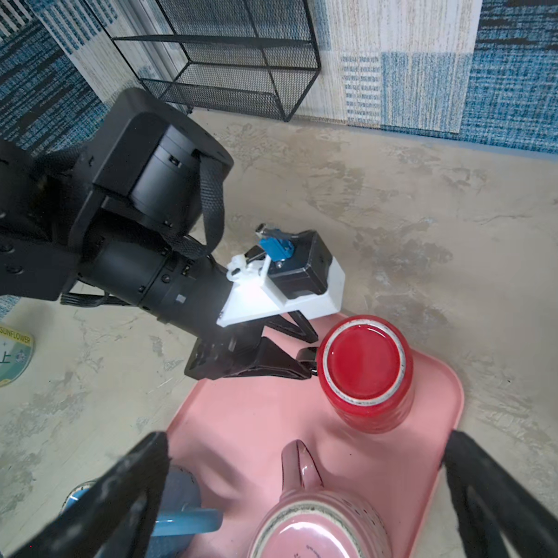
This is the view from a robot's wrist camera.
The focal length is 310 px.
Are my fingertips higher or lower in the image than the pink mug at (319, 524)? higher
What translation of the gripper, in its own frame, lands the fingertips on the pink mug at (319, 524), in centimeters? right 0.9, then down 13.0, then forward 4.7
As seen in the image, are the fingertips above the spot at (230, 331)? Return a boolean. false
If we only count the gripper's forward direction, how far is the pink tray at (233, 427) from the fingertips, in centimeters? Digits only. 18.2
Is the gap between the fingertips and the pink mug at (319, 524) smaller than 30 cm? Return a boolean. true
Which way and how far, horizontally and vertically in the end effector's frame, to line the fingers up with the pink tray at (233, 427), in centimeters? left 8.0, then down 21.3
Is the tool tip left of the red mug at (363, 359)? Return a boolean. true
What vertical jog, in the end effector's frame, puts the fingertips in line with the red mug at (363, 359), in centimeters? down 9.3
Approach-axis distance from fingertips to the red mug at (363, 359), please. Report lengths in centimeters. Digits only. 14.7
